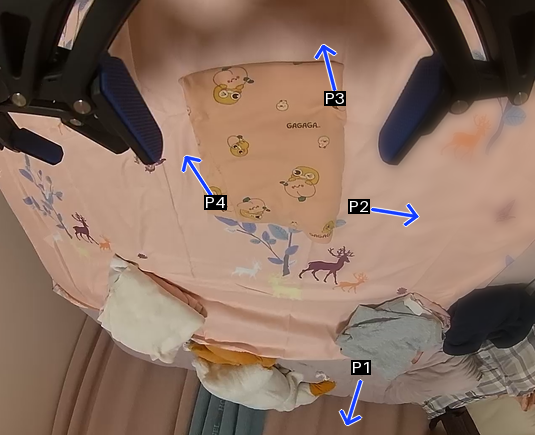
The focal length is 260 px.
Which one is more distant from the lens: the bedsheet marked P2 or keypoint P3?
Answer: The bedsheet marked P2
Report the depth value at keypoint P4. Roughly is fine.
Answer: 35 cm
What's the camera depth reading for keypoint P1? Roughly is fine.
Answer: 107 cm
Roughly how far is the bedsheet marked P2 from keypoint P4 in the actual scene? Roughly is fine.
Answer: 36 cm
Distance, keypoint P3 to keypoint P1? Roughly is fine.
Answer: 162 cm
